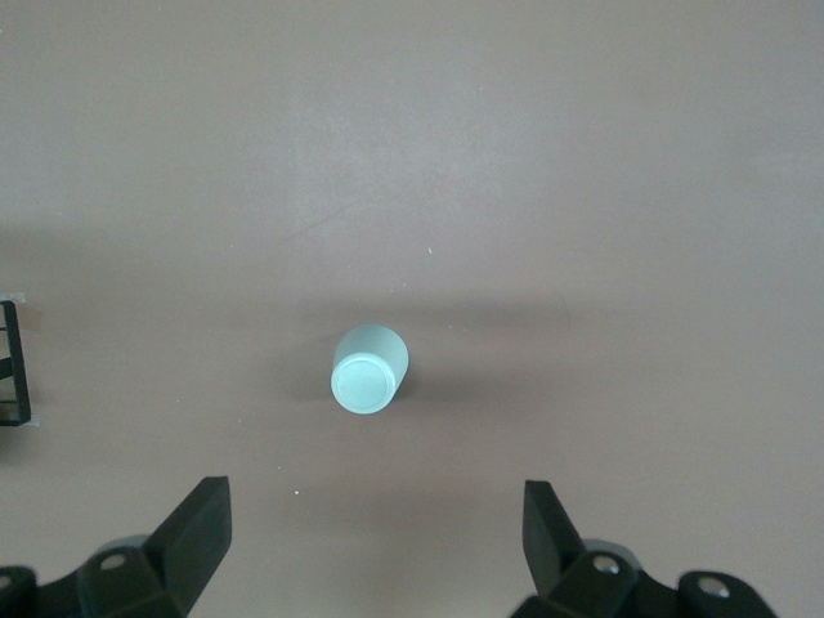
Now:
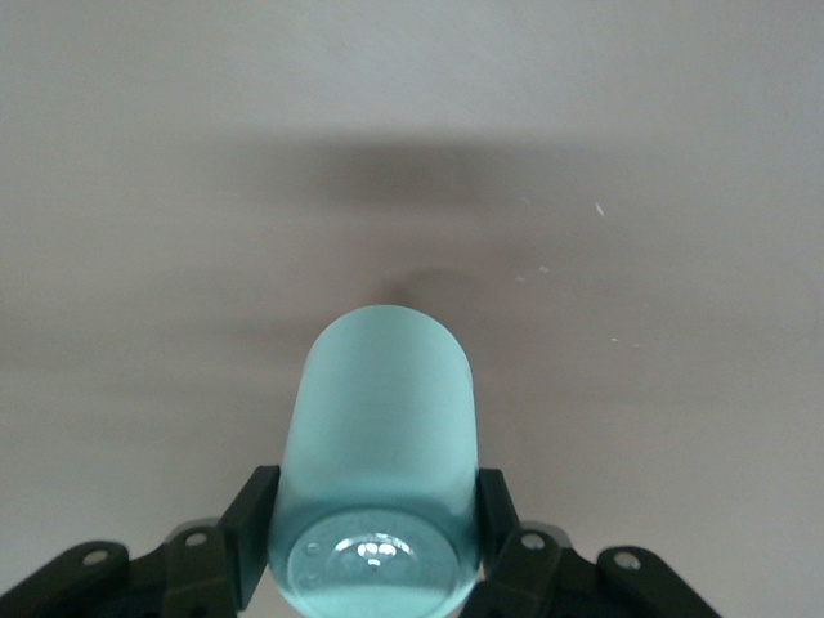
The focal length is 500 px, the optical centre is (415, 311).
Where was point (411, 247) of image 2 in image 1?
[332, 274]
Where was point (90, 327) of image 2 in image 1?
[154, 323]
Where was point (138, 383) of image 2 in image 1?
[177, 357]
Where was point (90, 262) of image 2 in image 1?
[160, 284]
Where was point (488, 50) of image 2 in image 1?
[365, 176]
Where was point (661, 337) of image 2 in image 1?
[477, 325]
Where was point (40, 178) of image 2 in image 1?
[141, 240]
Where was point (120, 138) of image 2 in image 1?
[184, 220]
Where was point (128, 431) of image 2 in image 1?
[167, 391]
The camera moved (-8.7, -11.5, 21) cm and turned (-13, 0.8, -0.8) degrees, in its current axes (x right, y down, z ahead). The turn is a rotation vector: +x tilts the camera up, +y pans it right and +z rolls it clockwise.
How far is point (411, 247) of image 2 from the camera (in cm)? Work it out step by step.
In image 1: (332, 274)
Lens distortion: small
With the camera's turn undone = (332, 274) rotated by (13, -0.8, 0.8) degrees = (322, 154)
Shift in y = 154 − 247 = -93 px
Pixels from centre = 154 − 311 = -157 px
Depth = (focal length × move down − pixels from centre × move ahead) ÷ shift = (500 × (-11.5) − (-157) × 21) ÷ (-93) = (-5750 − (-3297)) ÷ (-93) = -2453 ÷ (-93) = 26.4 cm
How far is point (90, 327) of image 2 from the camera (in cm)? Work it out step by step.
In image 1: (154, 323)
Lens distortion: small
With the camera's turn undone = (154, 323) rotated by (13, -0.8, 0.8) degrees = (140, 204)
Shift in y = 204 − 327 = -123 px
Pixels from centre = 204 − 311 = -107 px
Depth = (focal length × move down − pixels from centre × move ahead) ÷ shift = (500 × (-11.5) − (-107) × 21) ÷ (-123) = (-5750 − (-2247)) ÷ (-123) = -3503 ÷ (-123) = 28.5 cm
